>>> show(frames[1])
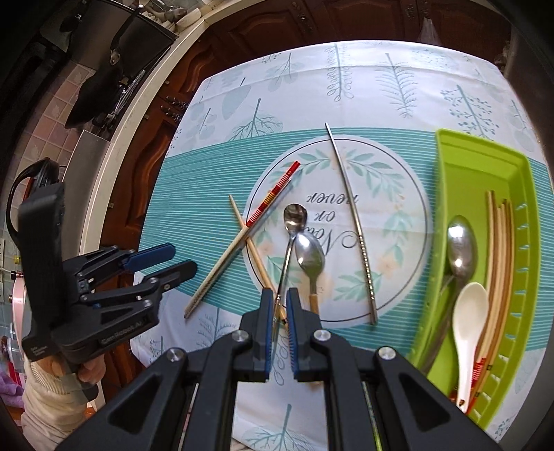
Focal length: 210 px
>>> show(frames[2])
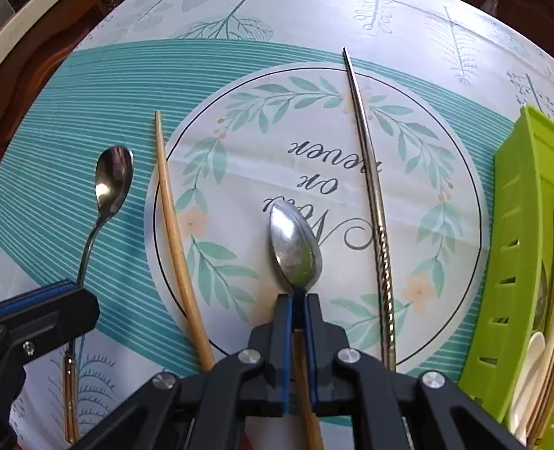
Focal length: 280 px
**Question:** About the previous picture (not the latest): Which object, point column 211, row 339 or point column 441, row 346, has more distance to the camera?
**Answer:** Point column 211, row 339.

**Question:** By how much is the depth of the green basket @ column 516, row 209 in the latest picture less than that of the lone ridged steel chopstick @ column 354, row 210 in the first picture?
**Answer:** 8.7 cm.

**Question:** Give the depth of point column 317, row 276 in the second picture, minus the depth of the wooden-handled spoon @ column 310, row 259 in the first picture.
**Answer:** -7.1 cm.

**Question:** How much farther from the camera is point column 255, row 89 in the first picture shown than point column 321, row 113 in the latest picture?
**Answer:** 14.1 cm.

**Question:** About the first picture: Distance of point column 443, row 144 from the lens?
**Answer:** Around 13.6 cm.

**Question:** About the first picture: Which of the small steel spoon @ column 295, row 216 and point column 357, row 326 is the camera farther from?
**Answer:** The small steel spoon @ column 295, row 216.

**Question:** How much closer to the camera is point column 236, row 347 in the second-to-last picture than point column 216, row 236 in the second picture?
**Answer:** 6.9 cm.

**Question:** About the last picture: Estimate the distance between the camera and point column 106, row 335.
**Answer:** Around 13.0 cm.

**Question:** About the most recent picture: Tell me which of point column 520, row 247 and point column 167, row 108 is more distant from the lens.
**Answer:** Point column 167, row 108.

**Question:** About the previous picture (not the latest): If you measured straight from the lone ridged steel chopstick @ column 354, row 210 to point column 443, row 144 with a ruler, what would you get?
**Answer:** Around 11.4 cm.

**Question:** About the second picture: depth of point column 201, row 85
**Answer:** Around 17.4 cm.

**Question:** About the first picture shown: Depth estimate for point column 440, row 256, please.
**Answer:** Around 12.0 cm.

